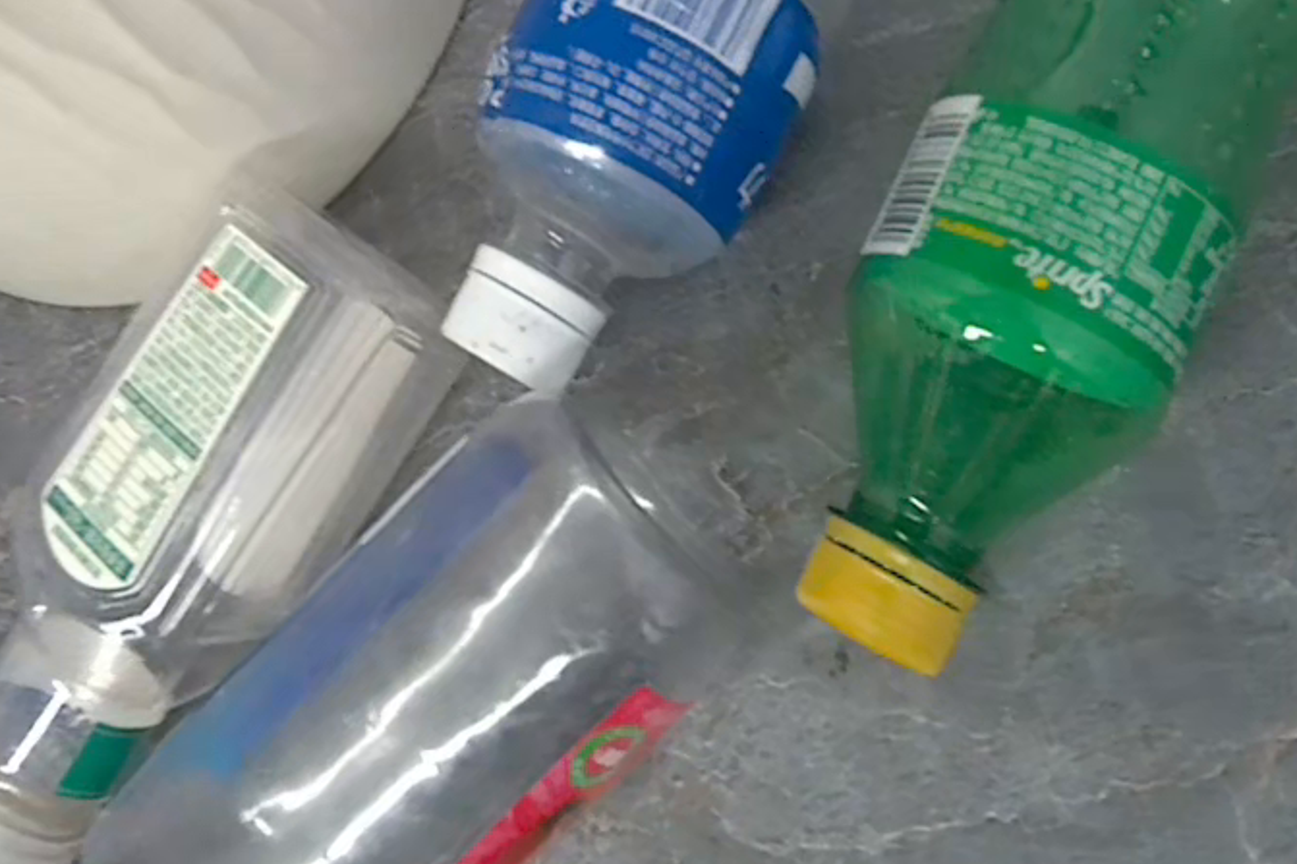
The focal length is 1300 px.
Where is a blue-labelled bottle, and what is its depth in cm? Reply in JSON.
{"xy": [656, 64], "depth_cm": 25.4}
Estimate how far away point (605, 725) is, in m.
0.236
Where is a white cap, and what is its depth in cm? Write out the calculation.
Location: (513, 314)
Endpoints: (461, 286), (582, 358)
Apparent size = √((582 − 461)² + (358 − 286)²) = 141 px
Physical size ≈ 2.9 cm
Depth = focal length × physical size / apparent size = 1300 × 2.9 / 141 = 26.7 cm
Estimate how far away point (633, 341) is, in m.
0.309
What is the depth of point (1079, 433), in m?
0.231
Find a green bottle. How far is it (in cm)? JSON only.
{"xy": [1067, 209], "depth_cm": 22.2}
